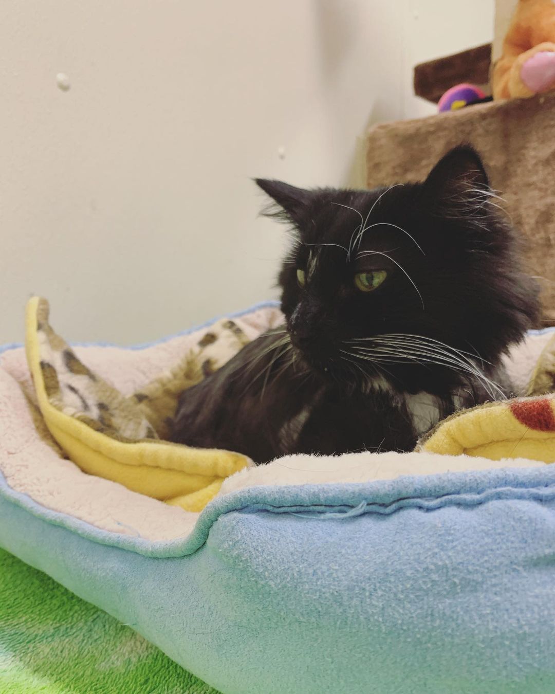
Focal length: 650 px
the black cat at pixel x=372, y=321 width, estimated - 18.3 centimeters
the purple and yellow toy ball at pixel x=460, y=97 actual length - 5.4 centimeters
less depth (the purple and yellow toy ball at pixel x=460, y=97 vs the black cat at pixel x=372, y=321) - the black cat
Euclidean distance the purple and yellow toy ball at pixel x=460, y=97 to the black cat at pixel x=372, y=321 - 50.5 centimeters
